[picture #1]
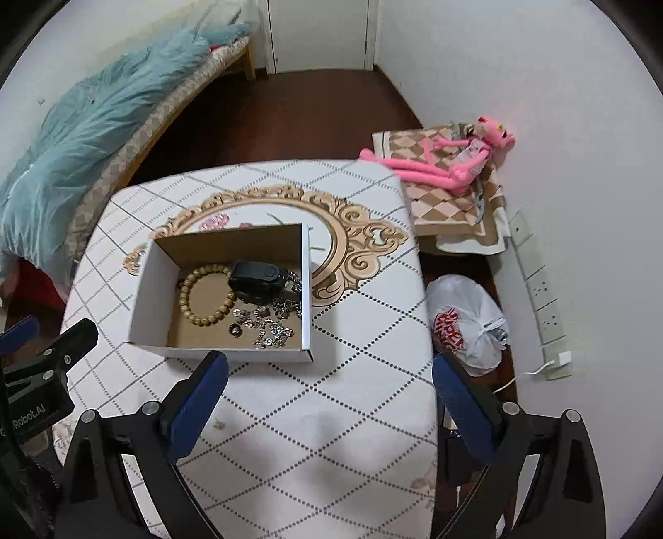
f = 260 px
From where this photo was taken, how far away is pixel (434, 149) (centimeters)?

70.1

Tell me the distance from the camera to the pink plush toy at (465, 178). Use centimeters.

52.8

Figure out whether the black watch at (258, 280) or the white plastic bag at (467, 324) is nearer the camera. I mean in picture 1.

black watch

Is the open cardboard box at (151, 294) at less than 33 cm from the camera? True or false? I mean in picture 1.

True.

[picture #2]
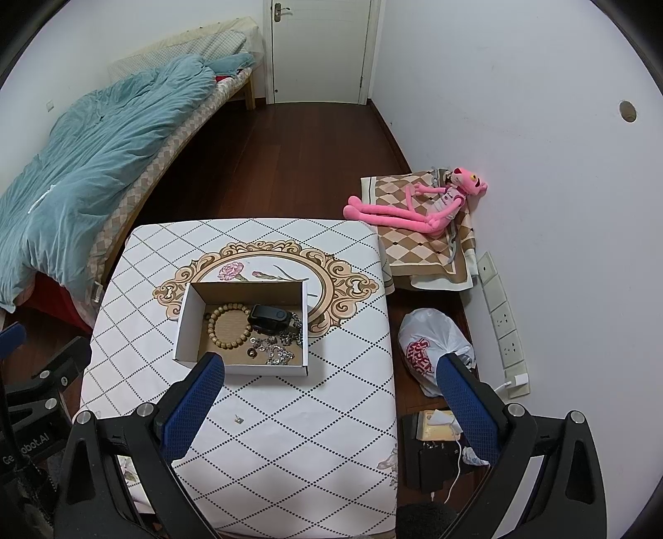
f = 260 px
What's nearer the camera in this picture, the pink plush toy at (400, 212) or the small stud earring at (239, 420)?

small stud earring

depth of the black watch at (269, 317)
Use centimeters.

33.2

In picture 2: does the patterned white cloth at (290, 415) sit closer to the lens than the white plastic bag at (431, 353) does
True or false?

True.

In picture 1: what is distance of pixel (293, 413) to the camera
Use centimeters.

22.1

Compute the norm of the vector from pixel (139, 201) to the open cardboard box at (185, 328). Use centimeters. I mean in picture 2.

56.6

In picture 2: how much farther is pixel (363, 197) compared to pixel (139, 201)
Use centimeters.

32.1

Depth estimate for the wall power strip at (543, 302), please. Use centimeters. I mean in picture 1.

45.5

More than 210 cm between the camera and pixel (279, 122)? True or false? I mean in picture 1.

False.

